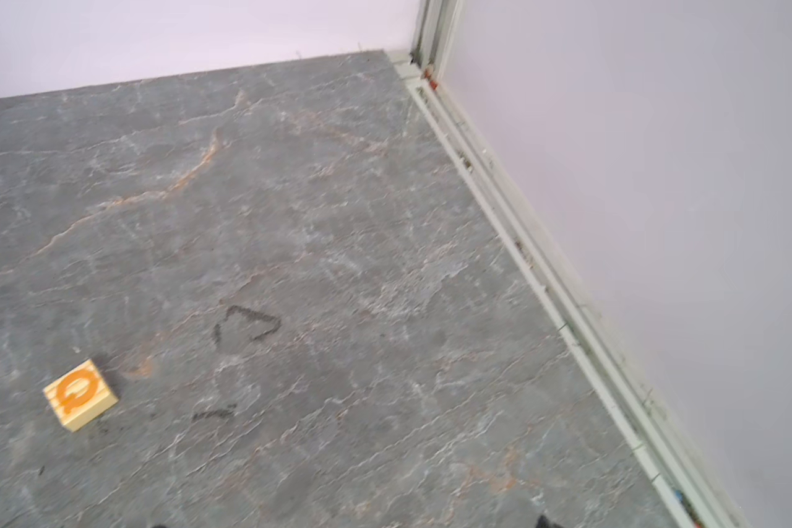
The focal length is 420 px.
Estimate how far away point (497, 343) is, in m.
0.328
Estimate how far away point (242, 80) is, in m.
0.460
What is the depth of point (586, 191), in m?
0.385
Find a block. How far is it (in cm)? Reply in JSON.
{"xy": [77, 393], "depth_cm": 26.6}
